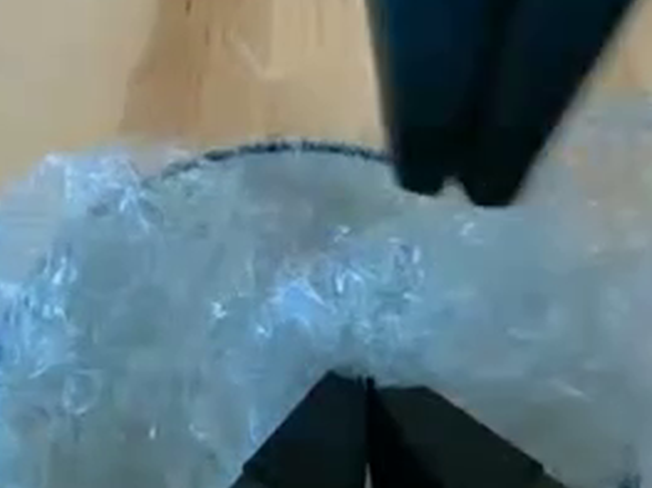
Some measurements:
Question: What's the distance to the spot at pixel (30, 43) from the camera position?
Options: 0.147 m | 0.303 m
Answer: 0.303 m

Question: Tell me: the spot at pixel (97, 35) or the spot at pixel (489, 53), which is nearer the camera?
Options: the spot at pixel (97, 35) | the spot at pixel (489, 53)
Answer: the spot at pixel (489, 53)

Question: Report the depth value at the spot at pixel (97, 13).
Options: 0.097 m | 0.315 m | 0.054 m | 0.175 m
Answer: 0.315 m

